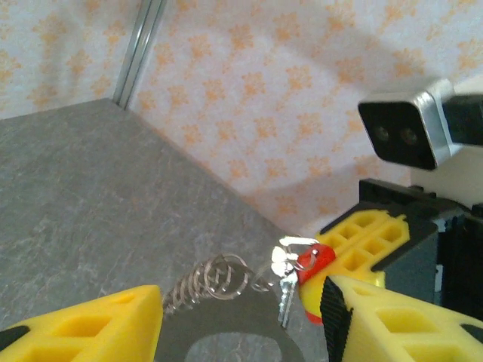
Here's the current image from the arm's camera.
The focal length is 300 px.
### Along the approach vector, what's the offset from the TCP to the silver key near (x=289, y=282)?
4.0 centimetres from the fingertips.

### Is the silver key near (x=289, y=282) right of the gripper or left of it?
The answer is right.

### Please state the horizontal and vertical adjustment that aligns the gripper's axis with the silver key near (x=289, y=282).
It's 2.3 centimetres to the right and 3.5 centimetres down.

